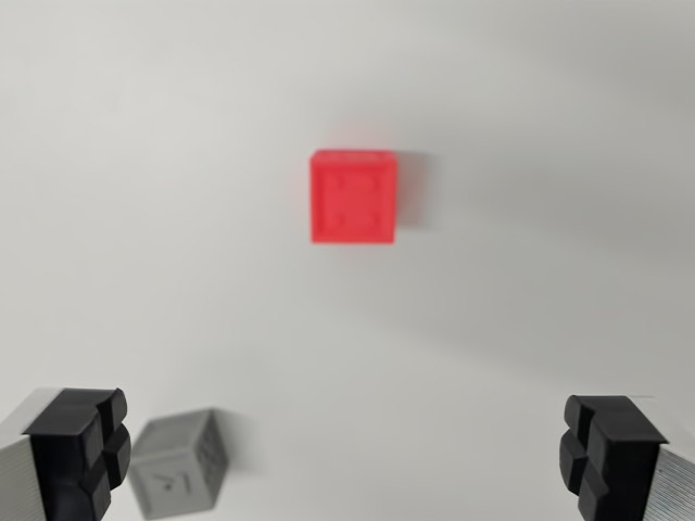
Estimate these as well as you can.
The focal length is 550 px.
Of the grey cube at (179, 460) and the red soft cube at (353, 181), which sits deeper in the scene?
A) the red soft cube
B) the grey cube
B
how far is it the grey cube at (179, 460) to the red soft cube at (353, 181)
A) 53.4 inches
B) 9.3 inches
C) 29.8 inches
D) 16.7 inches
B
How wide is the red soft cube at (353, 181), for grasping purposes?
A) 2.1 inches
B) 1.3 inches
A
